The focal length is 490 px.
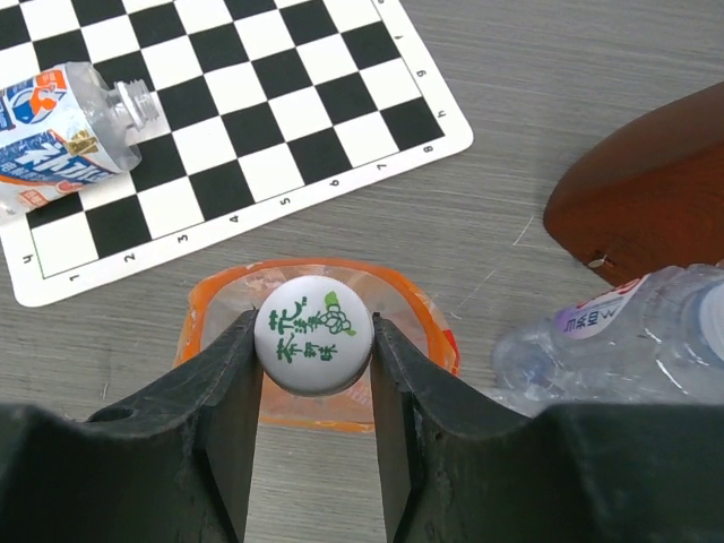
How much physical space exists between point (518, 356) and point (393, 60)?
0.786 feet

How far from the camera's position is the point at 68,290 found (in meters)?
0.306

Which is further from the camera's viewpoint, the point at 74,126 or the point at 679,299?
the point at 74,126

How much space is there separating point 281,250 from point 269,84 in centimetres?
13.1

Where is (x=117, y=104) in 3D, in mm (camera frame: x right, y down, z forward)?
(-148, -101, 284)

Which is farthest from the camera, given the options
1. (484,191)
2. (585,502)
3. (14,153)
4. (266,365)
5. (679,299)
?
(484,191)

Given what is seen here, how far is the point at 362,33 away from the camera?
0.385 metres

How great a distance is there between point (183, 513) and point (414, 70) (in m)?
0.373

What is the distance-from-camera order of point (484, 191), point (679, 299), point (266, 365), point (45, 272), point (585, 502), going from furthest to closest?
point (484, 191) → point (45, 272) → point (679, 299) → point (266, 365) → point (585, 502)

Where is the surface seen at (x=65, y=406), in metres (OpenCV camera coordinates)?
(-0.184, 0.084, 0.288)

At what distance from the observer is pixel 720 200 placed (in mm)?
254

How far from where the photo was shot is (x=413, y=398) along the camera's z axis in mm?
84

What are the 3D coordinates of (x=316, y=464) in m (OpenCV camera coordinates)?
(-0.029, 0.119, 0.299)

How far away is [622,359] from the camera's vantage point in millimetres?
194

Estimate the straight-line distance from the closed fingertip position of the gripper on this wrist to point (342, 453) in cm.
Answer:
18.1

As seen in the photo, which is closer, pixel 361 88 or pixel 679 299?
pixel 679 299

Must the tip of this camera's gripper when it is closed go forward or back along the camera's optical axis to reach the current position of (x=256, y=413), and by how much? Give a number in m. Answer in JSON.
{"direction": "back", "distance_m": 0.021}

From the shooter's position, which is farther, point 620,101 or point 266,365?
point 620,101

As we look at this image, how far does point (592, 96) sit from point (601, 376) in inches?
10.67

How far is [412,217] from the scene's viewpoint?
34.9 centimetres

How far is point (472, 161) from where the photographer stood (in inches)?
14.46

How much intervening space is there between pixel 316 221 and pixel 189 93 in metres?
0.137

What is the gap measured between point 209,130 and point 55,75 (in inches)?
4.03

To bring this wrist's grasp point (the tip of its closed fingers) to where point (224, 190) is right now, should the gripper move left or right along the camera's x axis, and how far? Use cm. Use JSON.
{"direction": "left", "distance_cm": 8.3}

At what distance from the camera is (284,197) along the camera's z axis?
34.1 centimetres

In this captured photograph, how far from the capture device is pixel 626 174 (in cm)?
29.0

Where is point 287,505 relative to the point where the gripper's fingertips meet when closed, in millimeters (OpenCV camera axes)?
(-31, 123, 142)
